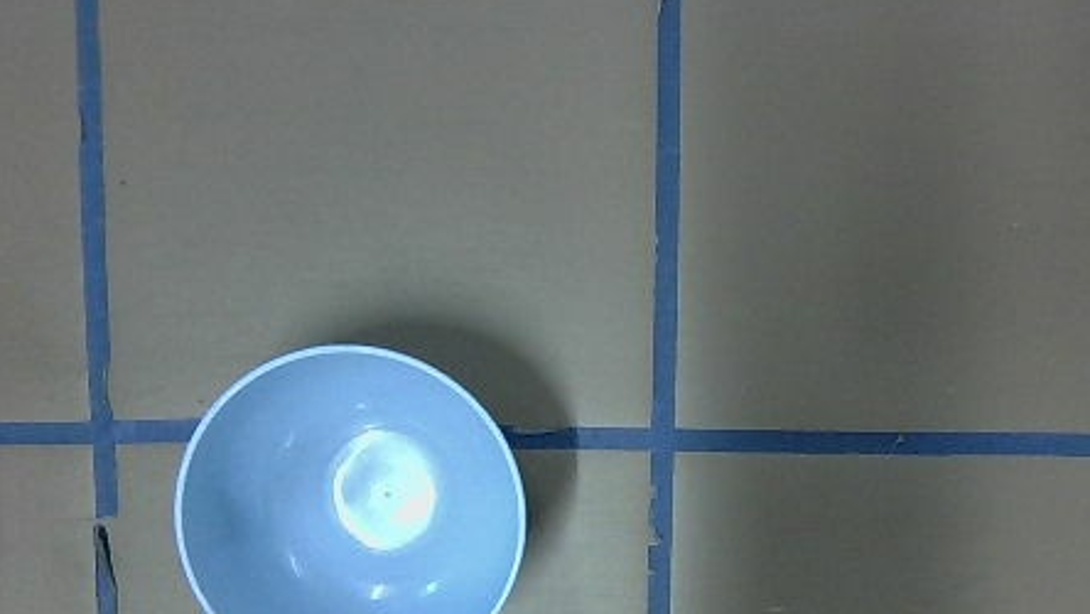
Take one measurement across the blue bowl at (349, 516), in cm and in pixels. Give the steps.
Physical size: about 13.4 cm
Edge pixels: (175, 518), (524, 518)
Size in pixels = 524 - 175 = 349 px
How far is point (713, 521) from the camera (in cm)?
49.5
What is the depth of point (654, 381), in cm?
48.8
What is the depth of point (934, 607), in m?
0.496
